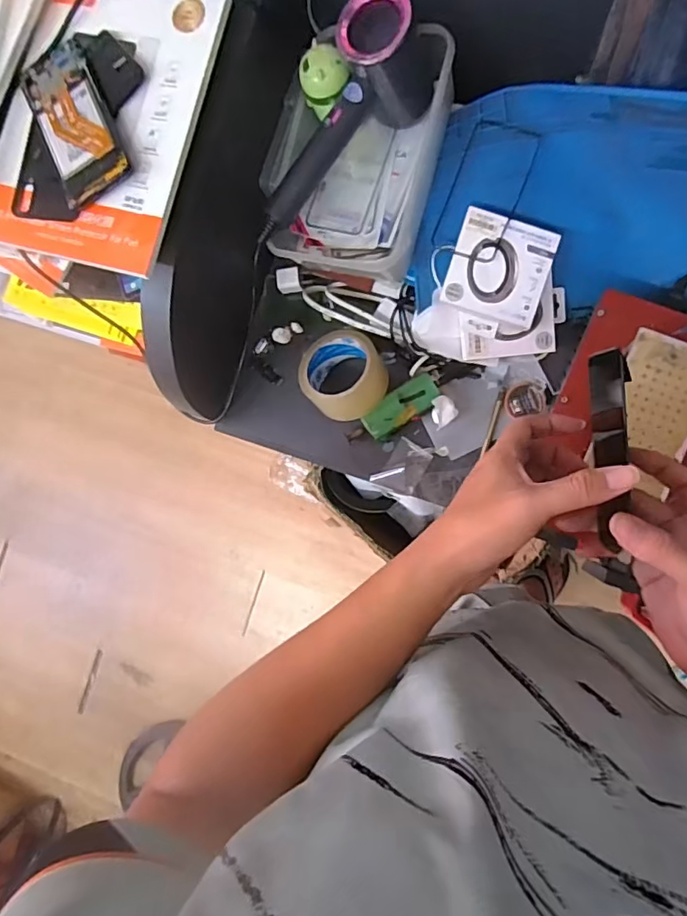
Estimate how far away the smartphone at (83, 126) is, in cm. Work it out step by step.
Edges: (49, 51), (103, 193)
Actual size parallel to the image plane: about 14.1 cm
Size in the image = sqrt((103 - 49)^2 + (193 - 51)^2) = 152 px
Focal length: about 540 px
Distance = focal length * actual size / size in the image = 540 * 14.1 / 152 = 50.1 cm
